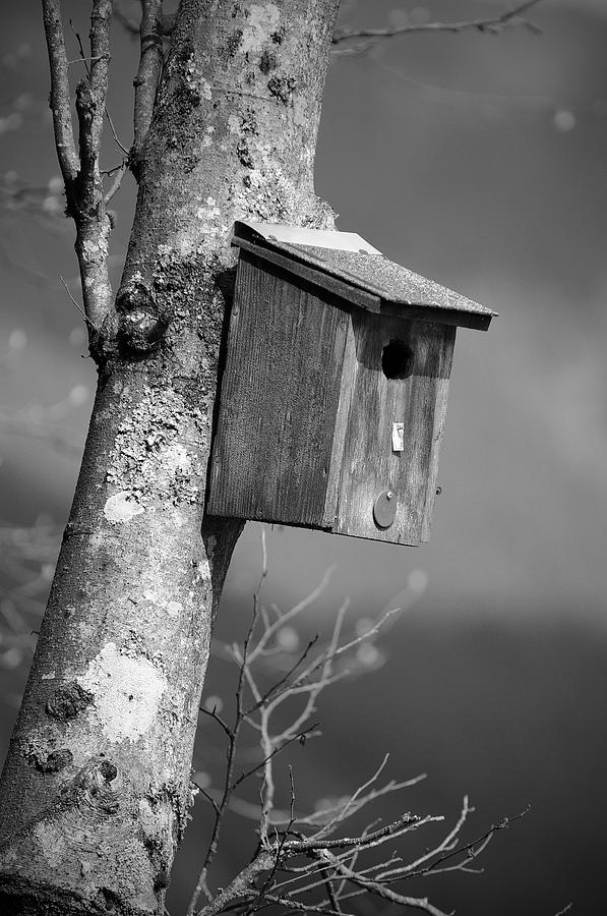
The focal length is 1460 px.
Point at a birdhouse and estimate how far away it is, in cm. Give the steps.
Pixel: (335, 385)
Opposite edges: (331, 232), (335, 531)
Size in pixels = √((335 − 331)² + (531 − 232)²) = 299 px
Actual size ≈ 26.6 cm
Distance from the camera = focal length × actual size / size in pixels = 1460 × 26.6 / 299 = 129.9 cm
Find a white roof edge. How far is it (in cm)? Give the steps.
Pixel: (308, 236)
Opposite edges: (234, 225), (380, 251)
Size in pixels = √((380 − 234)² + (251 − 225)²) = 148 px
Actual size ≈ 13.6 cm
Distance from the camera = focal length × actual size / size in pixels = 1460 × 13.6 / 148 = 134.2 cm
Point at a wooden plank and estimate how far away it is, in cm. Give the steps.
Pixel: (277, 398)
Opposite edges: (268, 520), (283, 272)
Size in pixels = √((283 − 268)² + (520 − 272)²) = 248 px
Actual size ≈ 22.0 cm
Distance from the camera = focal length × actual size / size in pixels = 1460 × 22.0 / 248 = 129.5 cm
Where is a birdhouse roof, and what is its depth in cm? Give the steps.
Pixel: (358, 273)
Opposite edges: (234, 226), (488, 322)
Size in pixels = √((488 − 234)² + (322 − 226)²) = 272 px
Actual size ≈ 24.3 cm
Distance from the camera = focal length × actual size / size in pixels = 1460 × 24.3 / 272 = 130.4 cm
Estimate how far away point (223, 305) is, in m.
1.30
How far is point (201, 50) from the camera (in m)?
1.32
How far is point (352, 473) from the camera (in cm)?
132.3
